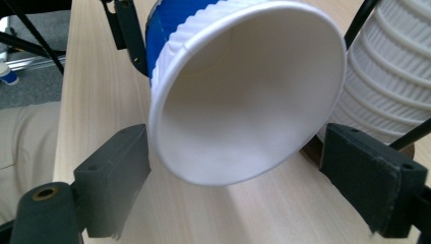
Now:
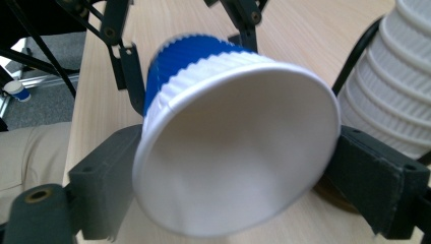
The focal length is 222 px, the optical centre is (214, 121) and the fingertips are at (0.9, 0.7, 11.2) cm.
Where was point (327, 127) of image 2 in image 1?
[332, 82]
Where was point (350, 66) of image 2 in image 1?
[357, 27]
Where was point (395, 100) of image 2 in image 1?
[404, 61]
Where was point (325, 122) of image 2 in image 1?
[331, 75]
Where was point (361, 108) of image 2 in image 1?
[366, 73]
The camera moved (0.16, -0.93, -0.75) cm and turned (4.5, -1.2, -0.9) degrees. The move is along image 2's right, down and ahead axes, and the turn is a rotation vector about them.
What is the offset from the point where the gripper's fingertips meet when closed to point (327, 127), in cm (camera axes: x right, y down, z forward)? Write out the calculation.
Match in image 1: (332, 82)
Lens distortion: small
With the camera's turn undone = (332, 82) rotated by (-4.5, 1.2, 0.9) degrees = (337, 101)
Parallax in y = 101 - 127 = -26 px
Pixels from centre = 101 - 121 = -20 px
Depth = (focal length * move down - pixels from centre * move ahead) / parallax = (222 * (-0.93) - (-20) * (-0.75)) / (-26) = (-206.46 - 15) / (-26) = -221.46 / (-26) = 8.5 cm
Right of the camera = (x - centre x) * depth / focal length = (327 - 214) * 8.5 / 222 = 4.3 cm
Down from the camera = (y - centre y) * depth / focal length = (127 - 121) * 8.5 / 222 = 0.2 cm
From the fingertips = (right, down, depth) - fingertips = (4.3, 0.2, 8.5) - (0.9, 0.7, 11.2) = (3.4, -0.5, -2.7) cm
Would closing now pinch that exact spot? maybe
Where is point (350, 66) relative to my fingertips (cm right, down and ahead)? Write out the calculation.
Match in image 1: (357, 27)
Lens distortion: small
With the camera's turn undone = (357, 27) rotated by (-4.5, 1.2, 0.9) degrees = (361, 48)
Parallax in y = 48 - 66 = -18 px
Pixels from centre = 48 - 121 = -73 px
Depth = (focal length * move down - pixels from centre * move ahead) / parallax = (222 * (-0.93) - (-73) * (-0.75)) / (-18) = (-206.46 - 54.75) / (-18) = -261.21 / (-18) = 14.5 cm
Right of the camera = (x - centre x) * depth / focal length = (350 - 214) * 14.5 / 222 = 8.9 cm
Down from the camera = (y - centre y) * depth / focal length = (66 - 121) * 14.5 / 222 = -3.6 cm
From the fingertips = (right, down, depth) - fingertips = (8.9, -3.6, 14.5) - (0.9, 0.7, 11.2) = (8.0, -4.3, 3.3) cm
Would closing now pinch that exact spot? no
